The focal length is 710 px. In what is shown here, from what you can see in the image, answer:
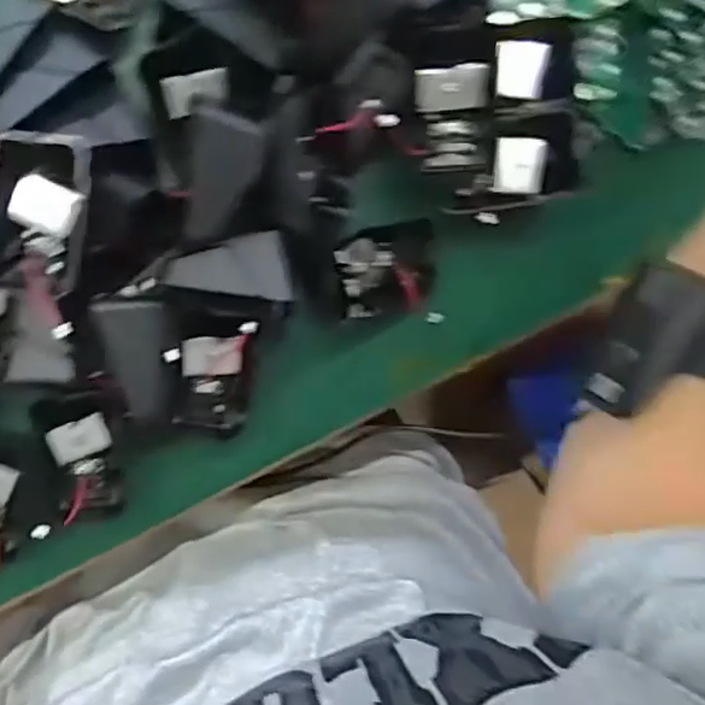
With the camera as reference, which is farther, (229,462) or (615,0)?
(615,0)

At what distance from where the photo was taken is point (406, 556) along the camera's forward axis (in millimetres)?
441

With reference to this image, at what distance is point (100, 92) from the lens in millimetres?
332

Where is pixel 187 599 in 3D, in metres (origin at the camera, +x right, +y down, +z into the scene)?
(-0.098, 0.144, 0.392)

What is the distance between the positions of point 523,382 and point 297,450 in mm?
135

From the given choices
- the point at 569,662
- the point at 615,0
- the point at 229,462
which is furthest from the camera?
the point at 615,0

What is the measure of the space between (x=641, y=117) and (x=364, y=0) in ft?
0.555

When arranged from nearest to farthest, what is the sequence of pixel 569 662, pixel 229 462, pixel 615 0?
1. pixel 569 662
2. pixel 229 462
3. pixel 615 0

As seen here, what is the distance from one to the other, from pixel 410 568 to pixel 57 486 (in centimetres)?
21.5

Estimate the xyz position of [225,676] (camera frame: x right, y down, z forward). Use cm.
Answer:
(-6.8, 16.8, 35.3)

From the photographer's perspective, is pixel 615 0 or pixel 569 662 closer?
pixel 569 662

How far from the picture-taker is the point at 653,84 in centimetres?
42.6

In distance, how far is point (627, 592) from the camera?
0.331 metres

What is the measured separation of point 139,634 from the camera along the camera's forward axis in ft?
1.262

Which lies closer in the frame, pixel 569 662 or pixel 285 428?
pixel 569 662

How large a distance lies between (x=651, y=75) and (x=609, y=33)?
0.033 m

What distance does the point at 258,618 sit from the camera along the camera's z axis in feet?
1.183

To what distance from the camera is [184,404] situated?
357 mm

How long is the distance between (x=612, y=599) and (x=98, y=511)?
241mm

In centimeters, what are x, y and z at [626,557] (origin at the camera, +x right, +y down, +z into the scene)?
(11.9, 9.5, 35.2)

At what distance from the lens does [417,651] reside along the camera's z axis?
11.80 inches

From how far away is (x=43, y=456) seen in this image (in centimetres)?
33.1

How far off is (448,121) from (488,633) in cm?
24.1
